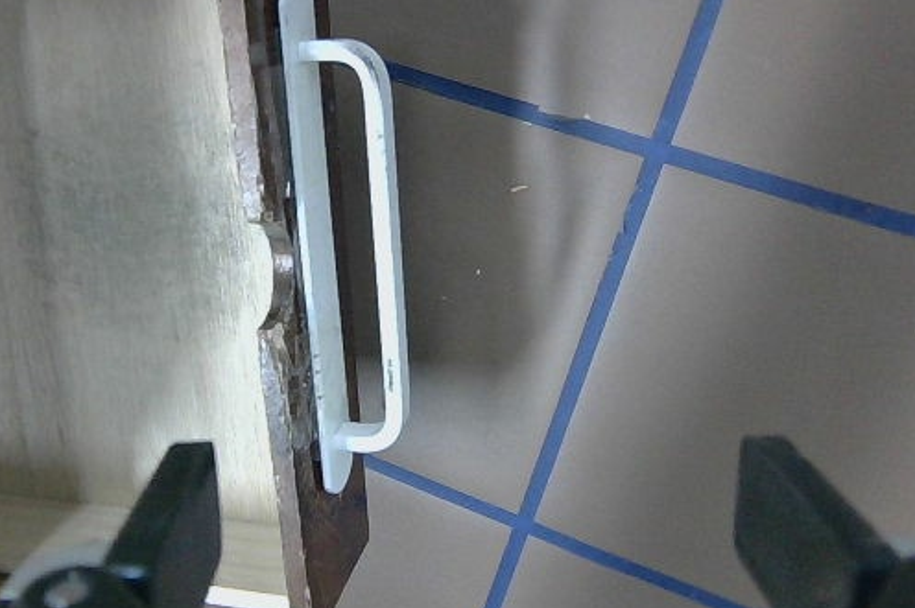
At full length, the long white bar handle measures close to 164 mm.
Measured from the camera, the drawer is 392 mm away.
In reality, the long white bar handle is 37 mm wide.
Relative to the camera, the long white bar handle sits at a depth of 354 mm.
